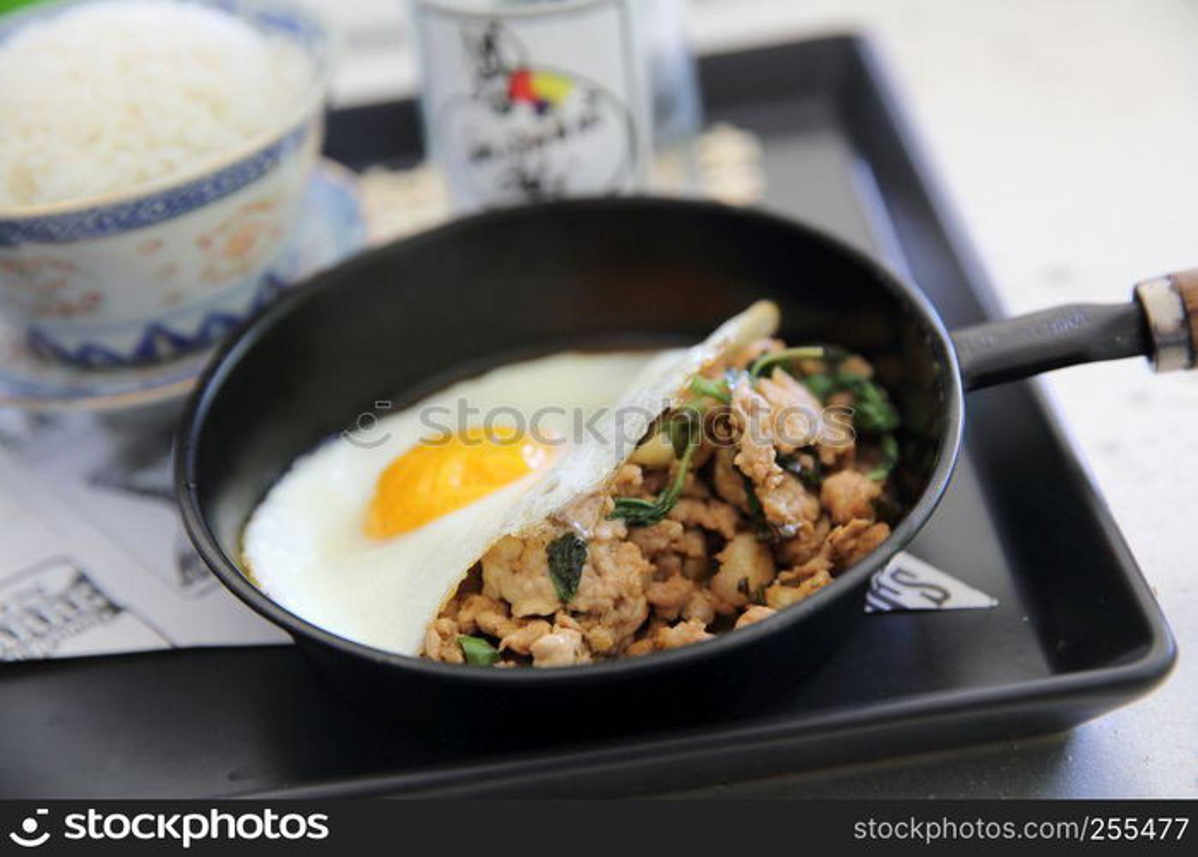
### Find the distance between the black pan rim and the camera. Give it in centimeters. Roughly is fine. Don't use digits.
thirty-two centimetres

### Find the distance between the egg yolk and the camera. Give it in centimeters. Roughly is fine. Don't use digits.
thirty-eight centimetres

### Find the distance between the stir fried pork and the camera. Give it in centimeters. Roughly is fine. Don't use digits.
thirty-seven centimetres

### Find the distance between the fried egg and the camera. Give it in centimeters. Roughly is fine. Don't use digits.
thirty-eight centimetres

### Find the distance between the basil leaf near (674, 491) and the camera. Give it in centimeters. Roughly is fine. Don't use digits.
thirty-six centimetres

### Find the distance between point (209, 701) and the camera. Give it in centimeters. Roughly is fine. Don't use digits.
thirty-seven centimetres

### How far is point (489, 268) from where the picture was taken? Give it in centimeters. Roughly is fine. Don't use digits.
forty-five centimetres

